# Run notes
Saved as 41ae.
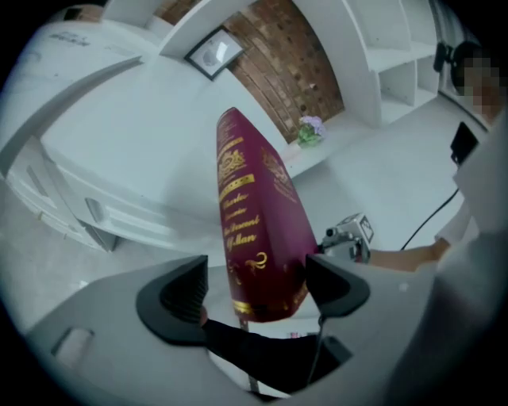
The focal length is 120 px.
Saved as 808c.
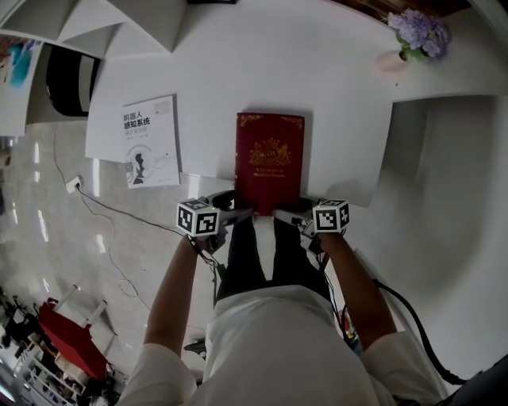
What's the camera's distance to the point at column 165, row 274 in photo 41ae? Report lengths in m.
0.043 metres
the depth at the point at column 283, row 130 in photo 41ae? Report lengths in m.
0.696 metres
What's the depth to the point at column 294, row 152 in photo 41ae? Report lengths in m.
0.614 metres
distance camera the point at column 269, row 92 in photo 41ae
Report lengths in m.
0.502 metres
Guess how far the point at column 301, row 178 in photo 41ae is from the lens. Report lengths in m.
0.973 metres
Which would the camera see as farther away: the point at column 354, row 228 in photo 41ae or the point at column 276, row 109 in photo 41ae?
the point at column 276, row 109 in photo 41ae
